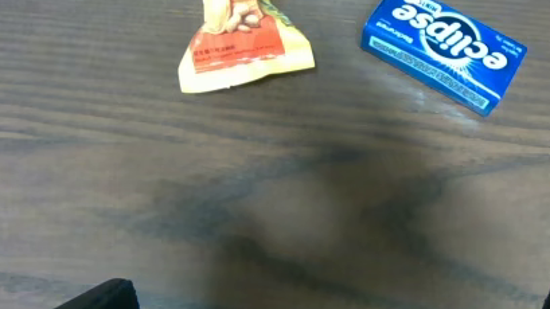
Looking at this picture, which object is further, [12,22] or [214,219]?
[12,22]

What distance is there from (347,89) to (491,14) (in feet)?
0.326

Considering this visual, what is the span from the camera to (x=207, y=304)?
19.3 cm

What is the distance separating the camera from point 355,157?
21.1 centimetres

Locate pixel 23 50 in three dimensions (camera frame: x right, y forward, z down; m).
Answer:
(-0.132, 0.251, -0.056)

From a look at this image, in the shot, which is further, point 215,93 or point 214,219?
point 215,93

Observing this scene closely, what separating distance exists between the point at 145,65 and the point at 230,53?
0.173ft

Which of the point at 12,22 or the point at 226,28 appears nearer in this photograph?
the point at 226,28

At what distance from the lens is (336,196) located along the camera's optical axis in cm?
20.5

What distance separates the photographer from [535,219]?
0.191 m

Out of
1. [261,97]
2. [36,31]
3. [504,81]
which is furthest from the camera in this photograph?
[36,31]

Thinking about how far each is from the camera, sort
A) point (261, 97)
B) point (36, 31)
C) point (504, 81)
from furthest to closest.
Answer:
point (36, 31) > point (261, 97) > point (504, 81)

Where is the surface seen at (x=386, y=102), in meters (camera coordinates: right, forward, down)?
(0.058, 0.221, -0.027)

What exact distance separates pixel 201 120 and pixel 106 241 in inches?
2.76

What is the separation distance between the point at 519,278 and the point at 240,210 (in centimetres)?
13.1

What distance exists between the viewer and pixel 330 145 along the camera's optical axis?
0.704 feet

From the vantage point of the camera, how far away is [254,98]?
22.8 cm

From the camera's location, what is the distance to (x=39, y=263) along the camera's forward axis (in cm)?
20.7

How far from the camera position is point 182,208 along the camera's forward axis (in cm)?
21.0

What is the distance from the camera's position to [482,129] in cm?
21.0

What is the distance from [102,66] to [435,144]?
177 mm

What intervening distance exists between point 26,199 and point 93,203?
3.1 cm

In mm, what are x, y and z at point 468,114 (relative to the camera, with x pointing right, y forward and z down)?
(100, 214, -21)
